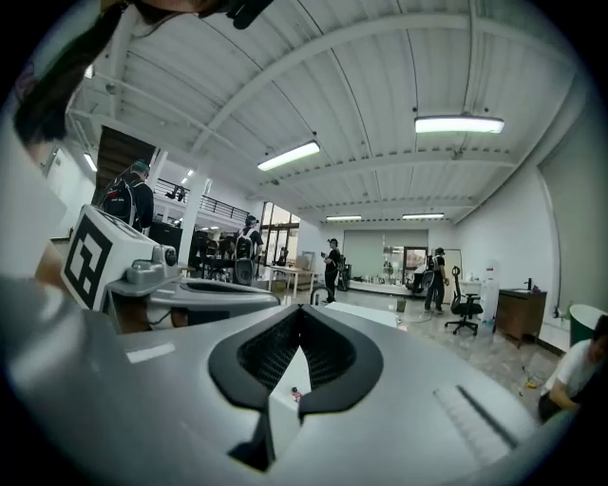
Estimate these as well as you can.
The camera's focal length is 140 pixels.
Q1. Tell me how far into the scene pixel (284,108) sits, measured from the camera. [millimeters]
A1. Measured from the camera, pixel (284,108) is 1438 mm away.

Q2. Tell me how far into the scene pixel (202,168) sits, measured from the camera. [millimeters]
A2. Measured from the camera, pixel (202,168) is 2264 mm away.

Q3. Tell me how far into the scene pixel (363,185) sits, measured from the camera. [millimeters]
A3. Measured from the camera, pixel (363,185) is 3032 mm away.

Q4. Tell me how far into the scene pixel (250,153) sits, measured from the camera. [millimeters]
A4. Measured from the camera, pixel (250,153) is 2370 mm away.

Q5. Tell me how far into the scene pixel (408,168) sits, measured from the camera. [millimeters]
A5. Measured from the camera, pixel (408,168) is 2125 mm away.

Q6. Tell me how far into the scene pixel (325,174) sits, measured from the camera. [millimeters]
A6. Measured from the camera, pixel (325,174) is 2548 mm away.

